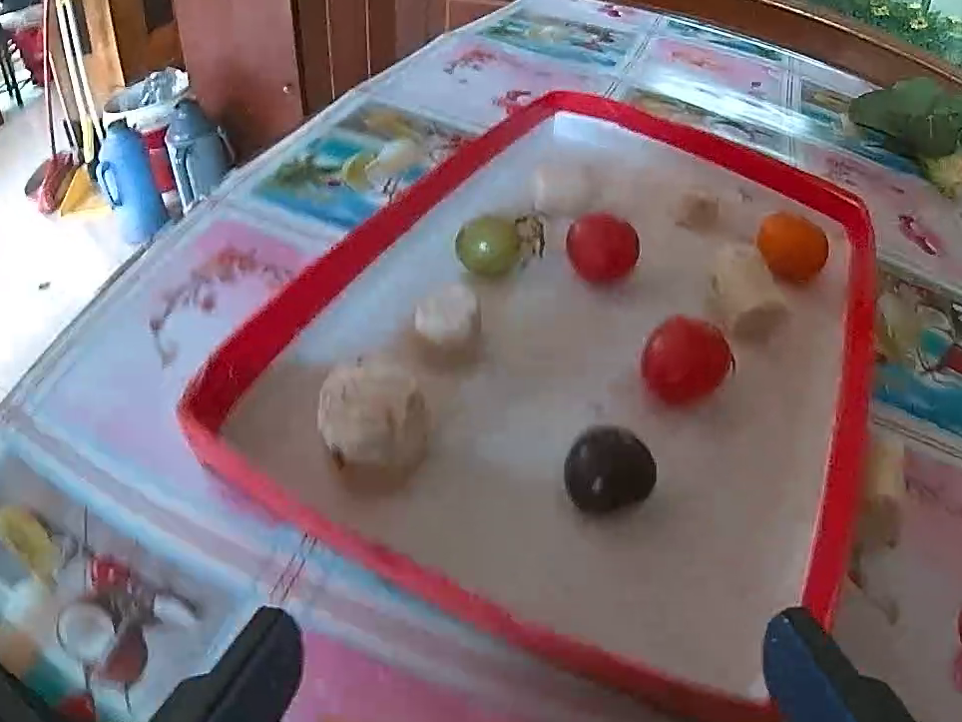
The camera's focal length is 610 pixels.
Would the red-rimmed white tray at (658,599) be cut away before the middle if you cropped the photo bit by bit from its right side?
yes
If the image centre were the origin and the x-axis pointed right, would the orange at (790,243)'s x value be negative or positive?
positive
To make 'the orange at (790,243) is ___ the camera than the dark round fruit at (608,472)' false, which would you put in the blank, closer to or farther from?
closer to
